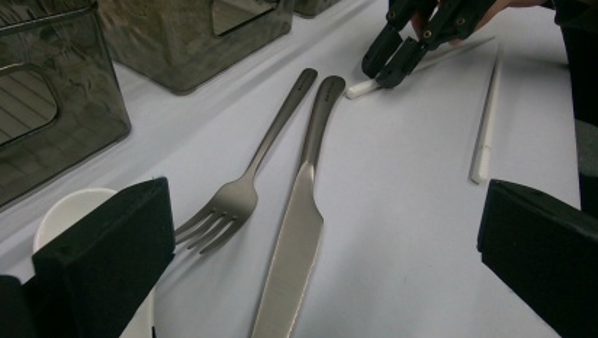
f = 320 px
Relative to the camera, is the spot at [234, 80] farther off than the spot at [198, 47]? Yes.
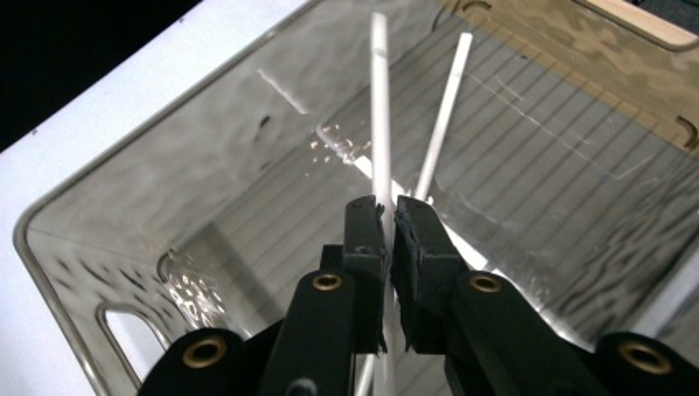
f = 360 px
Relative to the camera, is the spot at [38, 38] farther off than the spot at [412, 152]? Yes.
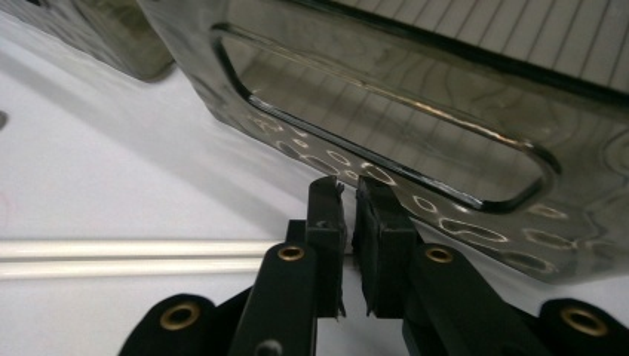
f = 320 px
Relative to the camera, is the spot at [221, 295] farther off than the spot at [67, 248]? No.
